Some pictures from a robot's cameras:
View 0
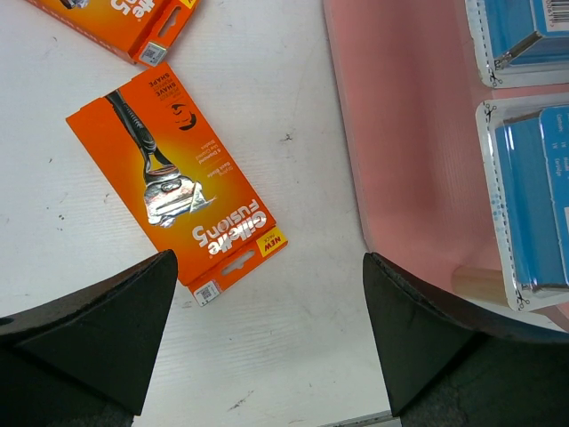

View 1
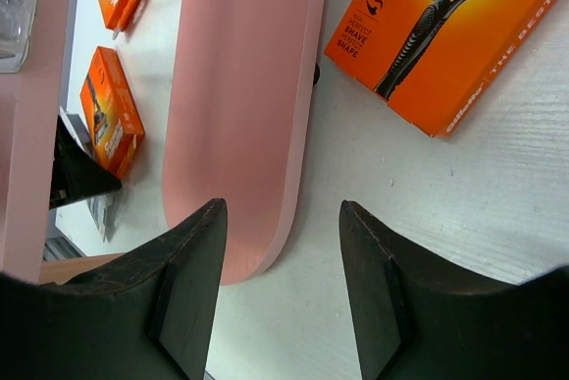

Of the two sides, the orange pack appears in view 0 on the left.
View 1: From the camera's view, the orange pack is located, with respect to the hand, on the left.
